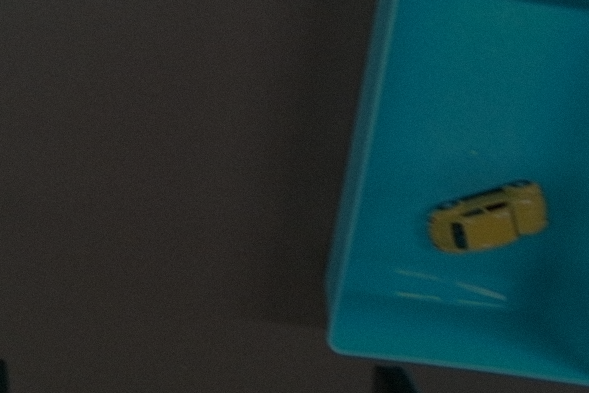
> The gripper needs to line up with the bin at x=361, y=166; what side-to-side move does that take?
right: 10.7 cm
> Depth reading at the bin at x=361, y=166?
46.3 cm
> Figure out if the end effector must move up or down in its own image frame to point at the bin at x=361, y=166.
up
